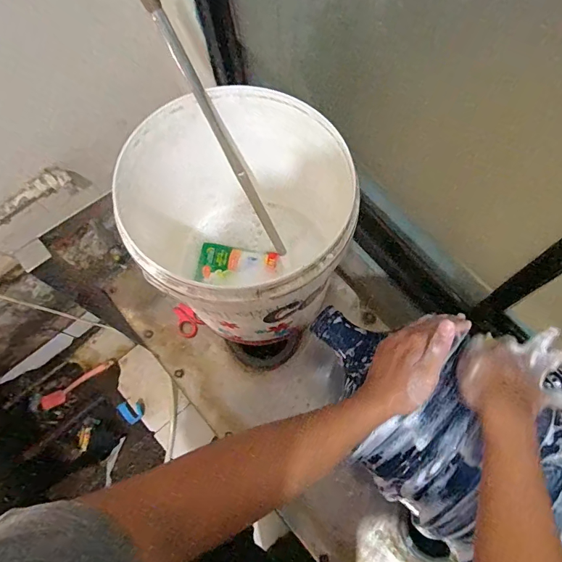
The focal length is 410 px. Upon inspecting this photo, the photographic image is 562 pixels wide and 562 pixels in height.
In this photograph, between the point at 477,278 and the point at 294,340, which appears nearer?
the point at 477,278

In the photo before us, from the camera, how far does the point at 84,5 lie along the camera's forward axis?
2.996 feet

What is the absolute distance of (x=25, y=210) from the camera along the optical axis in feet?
3.355

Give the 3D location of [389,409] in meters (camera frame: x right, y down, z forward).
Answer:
(0.121, 0.143, 0.430)

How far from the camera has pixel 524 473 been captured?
35.8 cm

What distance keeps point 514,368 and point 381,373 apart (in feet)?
0.513

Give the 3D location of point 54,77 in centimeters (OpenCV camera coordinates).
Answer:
(-45.9, -41.4, 94.4)

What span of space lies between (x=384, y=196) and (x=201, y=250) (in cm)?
34.3

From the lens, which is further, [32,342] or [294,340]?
[32,342]

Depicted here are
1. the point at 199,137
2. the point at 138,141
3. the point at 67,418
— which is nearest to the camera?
the point at 138,141

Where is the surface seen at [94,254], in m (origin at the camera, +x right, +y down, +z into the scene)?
(-0.525, -0.068, 1.253)

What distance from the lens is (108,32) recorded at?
3.238 feet

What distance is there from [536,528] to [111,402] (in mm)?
1438

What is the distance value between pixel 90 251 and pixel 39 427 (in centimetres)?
71.6

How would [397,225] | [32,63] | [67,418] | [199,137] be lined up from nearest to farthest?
[199,137] < [397,225] < [32,63] < [67,418]

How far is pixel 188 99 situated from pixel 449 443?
0.563m

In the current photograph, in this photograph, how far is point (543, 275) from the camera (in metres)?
0.490

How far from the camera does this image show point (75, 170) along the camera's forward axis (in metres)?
1.092

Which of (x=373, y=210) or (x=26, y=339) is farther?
(x=26, y=339)

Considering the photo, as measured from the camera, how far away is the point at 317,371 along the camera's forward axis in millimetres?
735

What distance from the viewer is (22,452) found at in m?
1.410

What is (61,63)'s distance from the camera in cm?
94.0

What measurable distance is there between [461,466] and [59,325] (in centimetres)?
128.7
